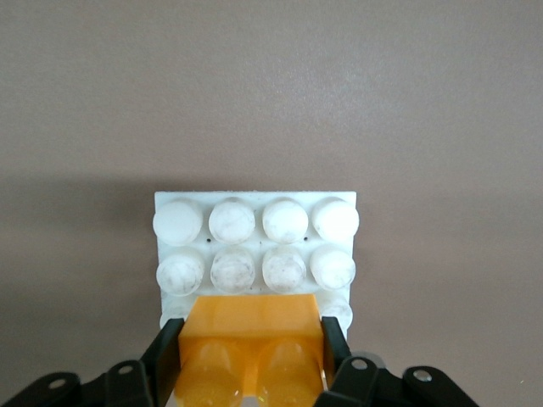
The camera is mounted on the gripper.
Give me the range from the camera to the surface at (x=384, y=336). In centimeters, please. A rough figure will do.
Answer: 24 cm
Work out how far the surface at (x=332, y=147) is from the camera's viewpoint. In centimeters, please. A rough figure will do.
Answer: 21 cm
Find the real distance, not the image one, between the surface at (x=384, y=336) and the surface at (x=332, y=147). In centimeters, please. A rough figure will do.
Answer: 14 cm
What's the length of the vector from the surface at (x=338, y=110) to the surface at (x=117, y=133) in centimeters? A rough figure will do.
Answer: 13 cm
